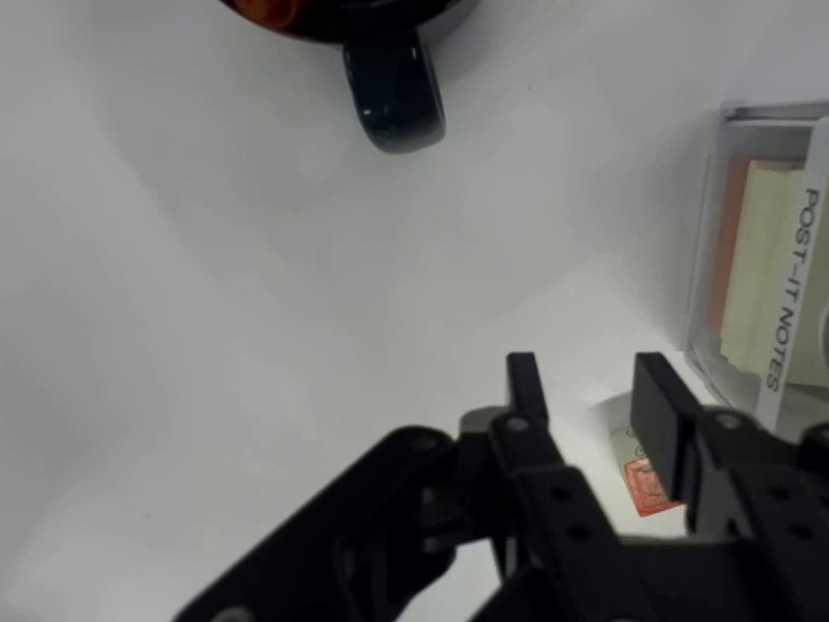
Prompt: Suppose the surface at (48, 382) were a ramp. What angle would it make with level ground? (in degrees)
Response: 0

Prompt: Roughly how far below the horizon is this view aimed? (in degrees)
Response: 72

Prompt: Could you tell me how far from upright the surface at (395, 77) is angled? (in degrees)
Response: 77

